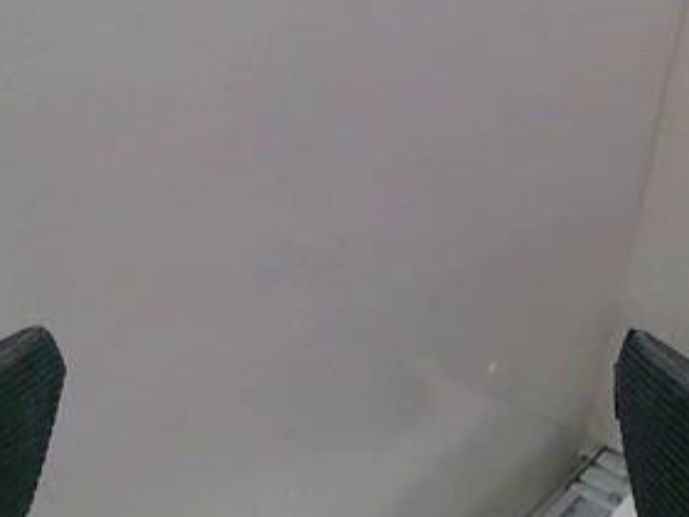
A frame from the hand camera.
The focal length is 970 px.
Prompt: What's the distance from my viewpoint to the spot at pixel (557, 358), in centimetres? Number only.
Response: 74.3

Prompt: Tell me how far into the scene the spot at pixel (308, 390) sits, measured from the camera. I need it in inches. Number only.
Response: 18.5

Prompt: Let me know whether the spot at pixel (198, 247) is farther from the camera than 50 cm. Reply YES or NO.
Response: NO

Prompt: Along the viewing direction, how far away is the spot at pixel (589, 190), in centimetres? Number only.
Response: 67.0

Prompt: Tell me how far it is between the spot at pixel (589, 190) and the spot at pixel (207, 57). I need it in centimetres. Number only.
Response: 40.1

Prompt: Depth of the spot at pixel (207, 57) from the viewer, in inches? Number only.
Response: 13.2

